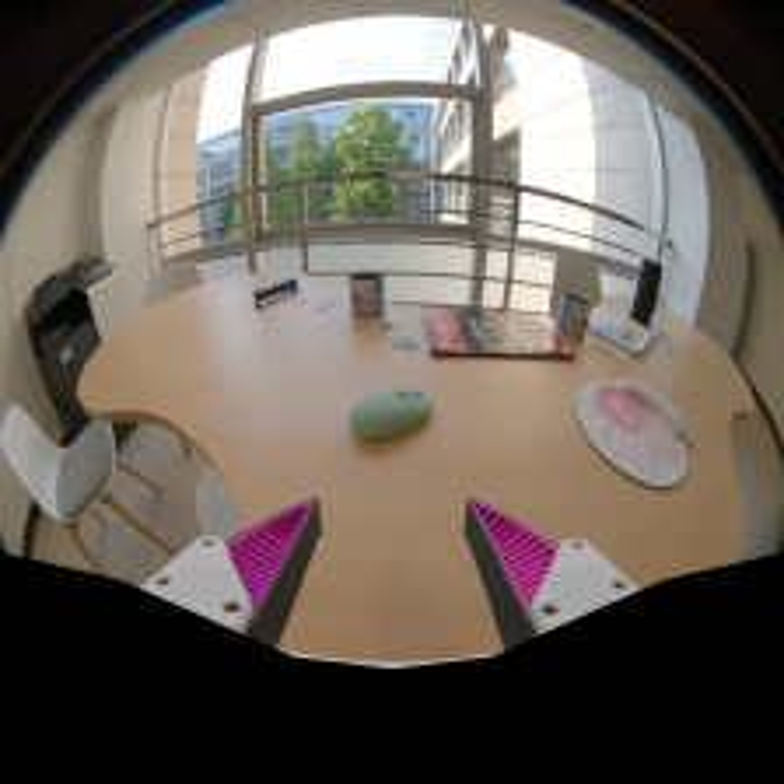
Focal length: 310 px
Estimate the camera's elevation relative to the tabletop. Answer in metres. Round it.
0.25
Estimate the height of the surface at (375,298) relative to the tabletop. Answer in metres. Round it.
0.04
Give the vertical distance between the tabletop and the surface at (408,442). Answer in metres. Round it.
0.00
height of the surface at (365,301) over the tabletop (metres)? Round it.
0.04
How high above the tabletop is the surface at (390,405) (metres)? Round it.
0.03
